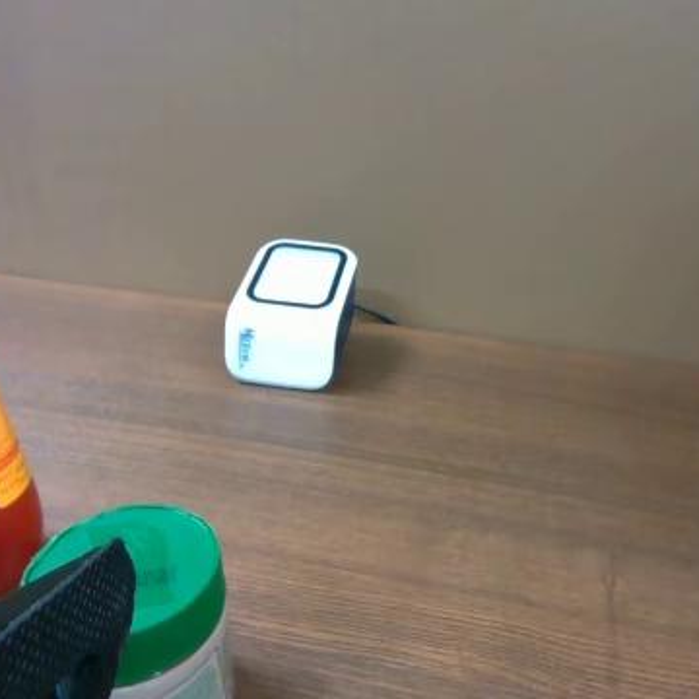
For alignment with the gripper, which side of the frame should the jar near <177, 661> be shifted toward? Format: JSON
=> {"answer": "right"}
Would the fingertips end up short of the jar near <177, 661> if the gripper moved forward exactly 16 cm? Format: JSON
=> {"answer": false}
